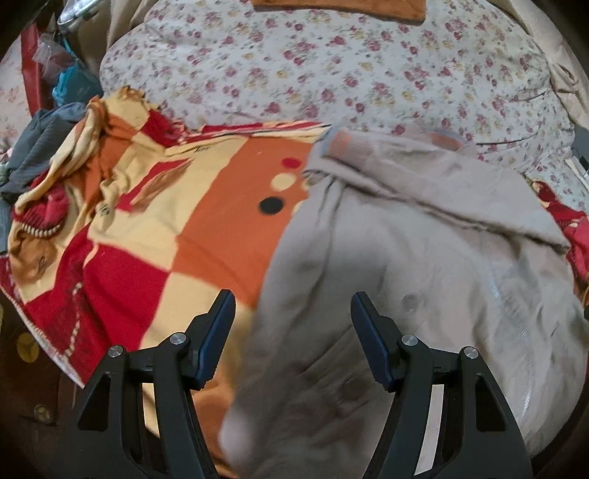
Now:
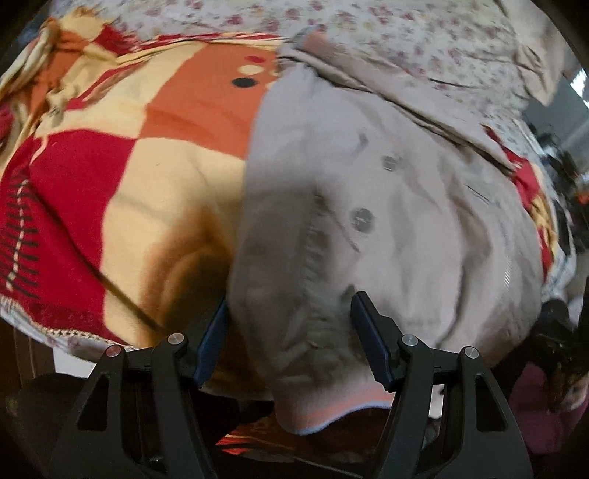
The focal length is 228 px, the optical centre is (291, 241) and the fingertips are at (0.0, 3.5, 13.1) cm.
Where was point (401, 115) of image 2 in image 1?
[438, 223]
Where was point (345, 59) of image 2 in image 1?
[374, 163]
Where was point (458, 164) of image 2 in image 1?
[500, 274]
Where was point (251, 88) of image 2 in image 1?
[276, 216]
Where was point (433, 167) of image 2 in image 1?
[462, 301]
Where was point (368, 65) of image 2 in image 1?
[400, 166]
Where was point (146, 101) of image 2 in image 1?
[179, 228]
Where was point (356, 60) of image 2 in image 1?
[385, 165]
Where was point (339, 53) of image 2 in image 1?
[366, 157]
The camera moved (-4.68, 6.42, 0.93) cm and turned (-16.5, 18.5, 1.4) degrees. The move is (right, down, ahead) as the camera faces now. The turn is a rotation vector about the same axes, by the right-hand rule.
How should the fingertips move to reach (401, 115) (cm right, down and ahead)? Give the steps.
Match in image 1: (438, 223)
Lens distortion: too large to triangulate
Estimated depth ~ 20.7 cm
Right of the camera ~ 12.5 cm
Down from the camera ~ -14.3 cm
From the fingertips = (right, down, depth) - fingertips = (12.5, -14.3, 20.7) - (0.0, 3.5, 13.1) = (12.5, -17.8, 7.6) cm
Between the fingers? no
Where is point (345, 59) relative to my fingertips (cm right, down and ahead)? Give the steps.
Match in image 1: (374, 163)
Lens distortion: too large to triangulate
Estimated depth ~ 19.2 cm
Right of the camera ~ 6.2 cm
Down from the camera ~ -20.8 cm
From the fingertips = (right, down, depth) - fingertips = (6.2, -20.8, 19.2) - (0.0, 3.5, 13.1) = (6.2, -24.3, 6.1) cm
Between the fingers? no
